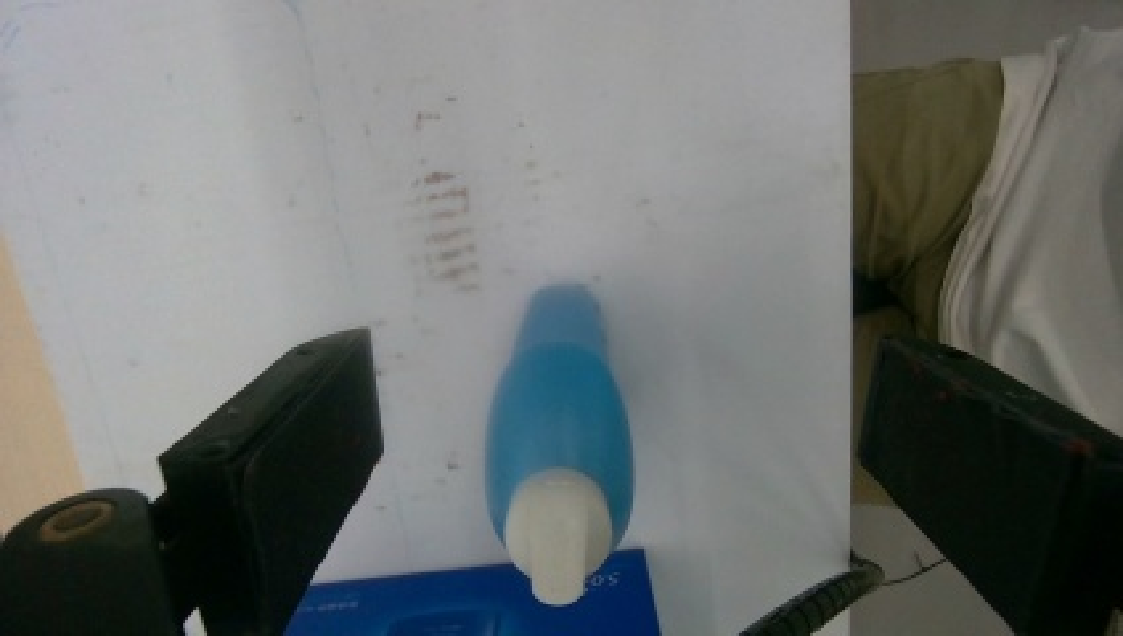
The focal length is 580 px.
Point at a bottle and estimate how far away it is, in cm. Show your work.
Position in the image: (560, 438)
Edges: (488, 443), (629, 443)
Apparent size = 629 − 488 = 141 px
Physical size ≈ 5.2 cm
Depth = focal length × physical size / apparent size = 580 × 5.2 / 141 = 21.4 cm
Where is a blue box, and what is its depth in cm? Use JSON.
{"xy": [472, 602], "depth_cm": 36.0}
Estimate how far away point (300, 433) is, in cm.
7.3
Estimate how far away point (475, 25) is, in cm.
32.8
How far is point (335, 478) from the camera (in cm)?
8.2
